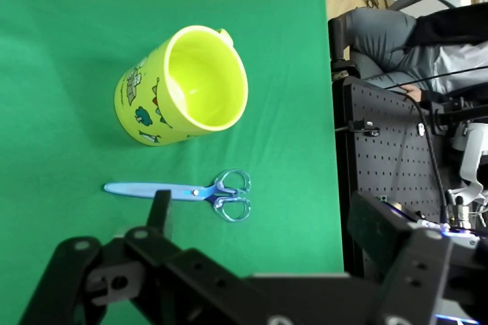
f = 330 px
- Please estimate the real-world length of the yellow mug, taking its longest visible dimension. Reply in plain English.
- The actual length of the yellow mug is close to 12.2 cm.
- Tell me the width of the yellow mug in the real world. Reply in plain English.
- From the image, the width of the yellow mug is estimated at 7.7 cm.
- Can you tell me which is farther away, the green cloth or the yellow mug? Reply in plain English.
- Depth comparison of the green cloth and the yellow mug: the farther is the yellow mug.
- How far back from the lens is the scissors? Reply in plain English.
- The camera sees the scissors at a depth of 38.3 cm.
